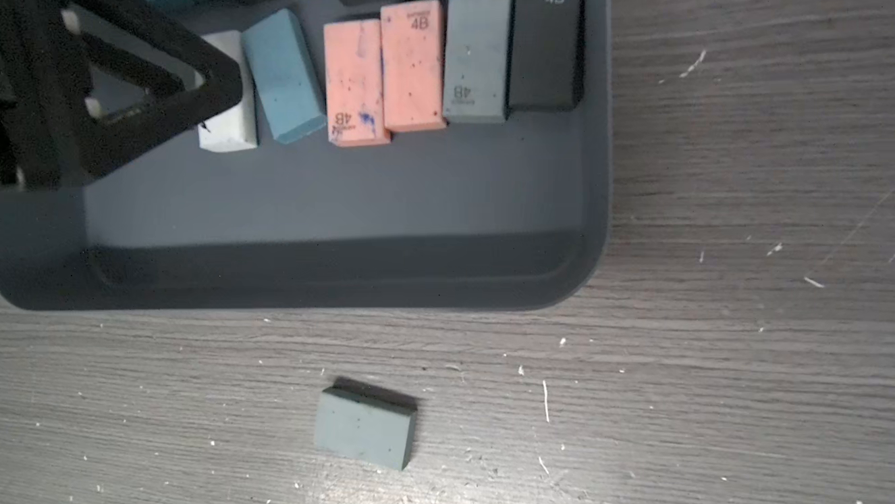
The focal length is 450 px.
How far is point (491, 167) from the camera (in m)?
0.192
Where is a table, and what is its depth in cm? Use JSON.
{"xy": [847, 391], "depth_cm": 16.9}
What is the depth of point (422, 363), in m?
0.207
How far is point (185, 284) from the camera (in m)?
0.233
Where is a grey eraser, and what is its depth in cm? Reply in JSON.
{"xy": [366, 425], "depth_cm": 20.6}
